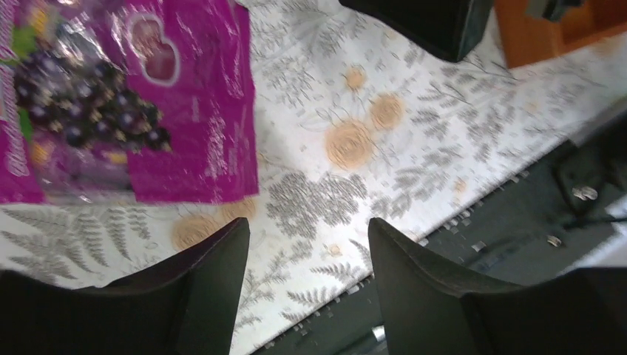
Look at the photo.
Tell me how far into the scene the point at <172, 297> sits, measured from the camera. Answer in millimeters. approximately 65 millimeters
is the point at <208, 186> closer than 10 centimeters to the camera no
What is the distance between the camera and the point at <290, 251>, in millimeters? approximately 273 millimeters
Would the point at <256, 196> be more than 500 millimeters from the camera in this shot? no
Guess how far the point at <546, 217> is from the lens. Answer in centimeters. approximately 30.3 centimeters
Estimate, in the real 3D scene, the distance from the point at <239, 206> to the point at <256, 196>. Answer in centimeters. approximately 1.7 centimeters
